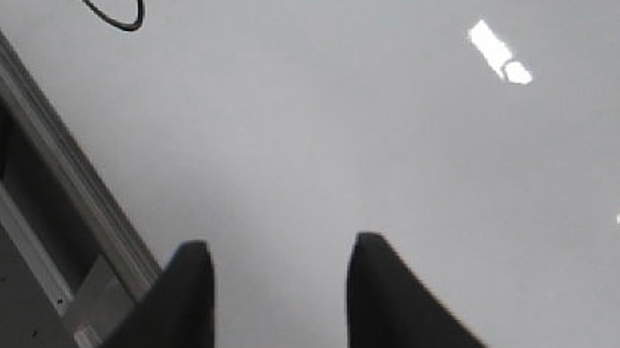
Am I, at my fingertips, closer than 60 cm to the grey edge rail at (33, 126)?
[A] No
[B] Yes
B
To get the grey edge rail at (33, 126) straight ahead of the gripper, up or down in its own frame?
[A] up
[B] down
B
